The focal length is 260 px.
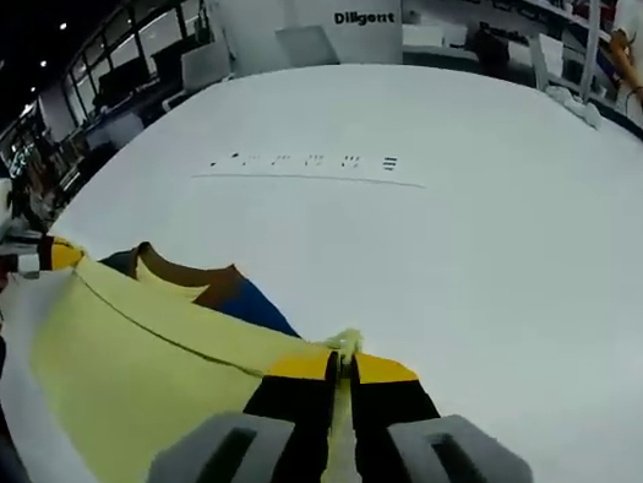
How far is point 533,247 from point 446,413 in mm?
156

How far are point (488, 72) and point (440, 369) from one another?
192.3cm

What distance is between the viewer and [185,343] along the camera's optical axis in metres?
0.14

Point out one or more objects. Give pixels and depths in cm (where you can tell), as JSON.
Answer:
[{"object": "white desk", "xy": [443, 210], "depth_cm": 20.9}, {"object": "white pillar", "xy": [297, 3]}, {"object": "brown collar band", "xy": [181, 272]}]

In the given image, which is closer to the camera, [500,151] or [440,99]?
[500,151]

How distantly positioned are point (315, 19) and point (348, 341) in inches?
100.48

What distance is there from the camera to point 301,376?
86 millimetres

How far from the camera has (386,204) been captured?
0.734 feet

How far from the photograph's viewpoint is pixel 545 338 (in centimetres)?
11.7

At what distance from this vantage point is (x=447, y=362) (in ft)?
0.42

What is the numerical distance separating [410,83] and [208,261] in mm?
536

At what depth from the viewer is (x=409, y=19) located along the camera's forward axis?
1.28 m

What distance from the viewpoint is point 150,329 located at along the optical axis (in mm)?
145

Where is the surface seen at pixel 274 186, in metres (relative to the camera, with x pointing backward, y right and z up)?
(-0.266, -0.050, 0.057)

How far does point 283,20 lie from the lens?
5.201 feet

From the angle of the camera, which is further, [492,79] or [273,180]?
[492,79]

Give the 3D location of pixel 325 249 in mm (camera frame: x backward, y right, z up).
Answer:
(-201, 3, -6)

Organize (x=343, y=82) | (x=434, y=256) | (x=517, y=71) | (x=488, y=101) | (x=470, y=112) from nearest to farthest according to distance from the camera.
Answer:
(x=434, y=256)
(x=470, y=112)
(x=488, y=101)
(x=343, y=82)
(x=517, y=71)
